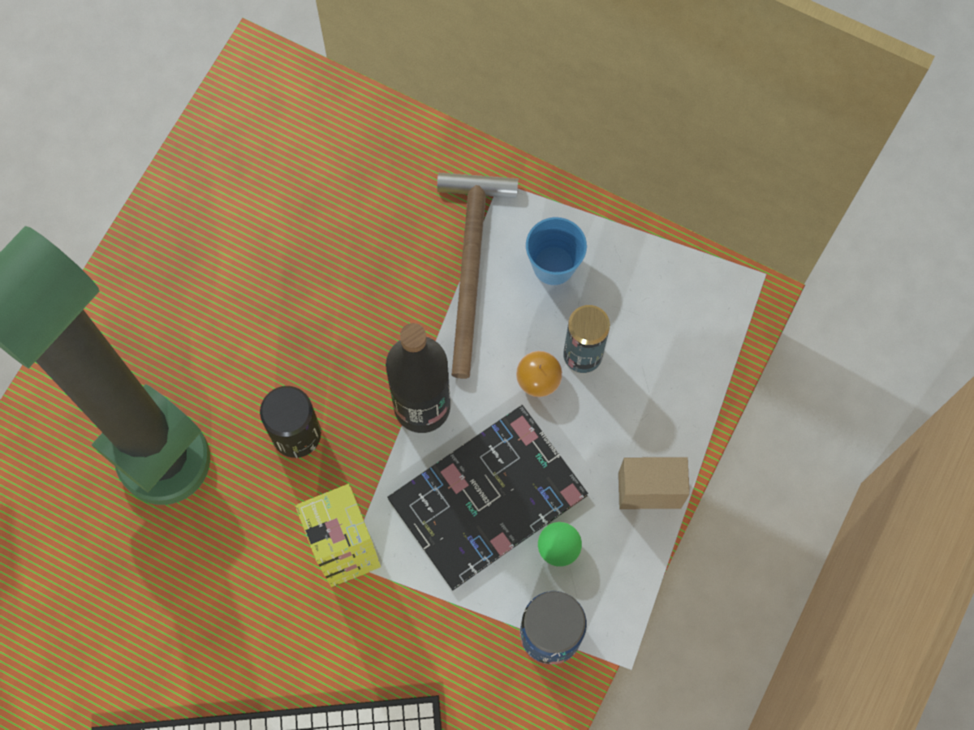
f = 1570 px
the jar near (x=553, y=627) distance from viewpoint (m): 1.89
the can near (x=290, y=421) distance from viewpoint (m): 1.96
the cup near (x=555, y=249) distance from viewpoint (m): 2.15
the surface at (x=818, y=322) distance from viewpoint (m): 2.90
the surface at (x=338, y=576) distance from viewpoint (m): 1.97
